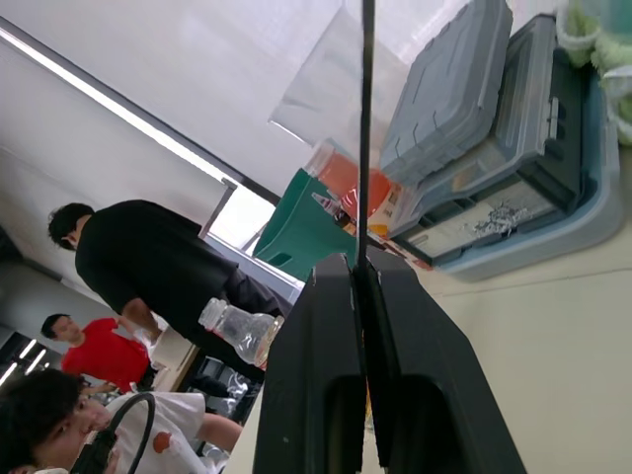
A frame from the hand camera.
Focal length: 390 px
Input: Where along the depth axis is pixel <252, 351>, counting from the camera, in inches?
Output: 18.1 inches.
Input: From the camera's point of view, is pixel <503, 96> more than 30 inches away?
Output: No.
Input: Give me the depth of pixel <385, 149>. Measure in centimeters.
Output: 40.1 centimeters.
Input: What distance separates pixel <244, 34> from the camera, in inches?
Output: 38.1 inches.
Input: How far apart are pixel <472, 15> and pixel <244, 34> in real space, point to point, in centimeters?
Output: 74.3 centimeters.
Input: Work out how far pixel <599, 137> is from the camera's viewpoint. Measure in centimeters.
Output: 29.8 centimeters.
